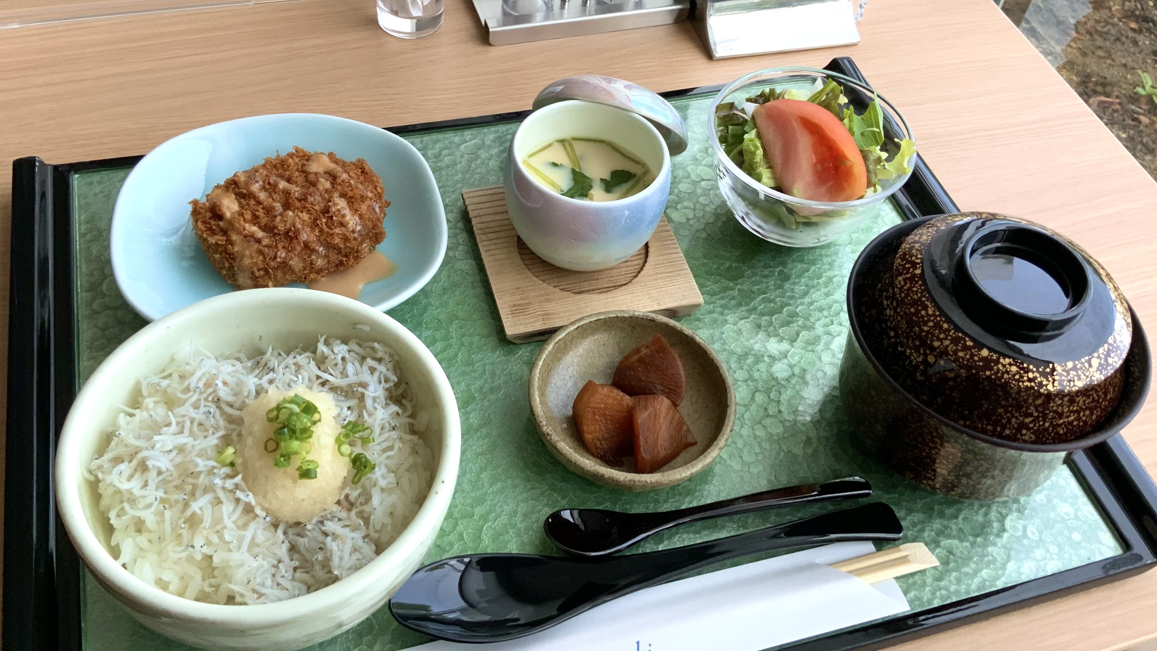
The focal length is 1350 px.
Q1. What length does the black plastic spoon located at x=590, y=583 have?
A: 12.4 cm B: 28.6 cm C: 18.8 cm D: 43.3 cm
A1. C

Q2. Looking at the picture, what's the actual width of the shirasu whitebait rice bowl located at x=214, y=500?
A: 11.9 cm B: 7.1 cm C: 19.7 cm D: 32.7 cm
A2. A

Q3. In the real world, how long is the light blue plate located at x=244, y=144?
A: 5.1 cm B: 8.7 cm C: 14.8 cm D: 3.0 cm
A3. C

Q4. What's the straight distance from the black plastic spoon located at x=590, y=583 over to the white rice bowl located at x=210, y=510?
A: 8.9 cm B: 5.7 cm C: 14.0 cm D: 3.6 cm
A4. C

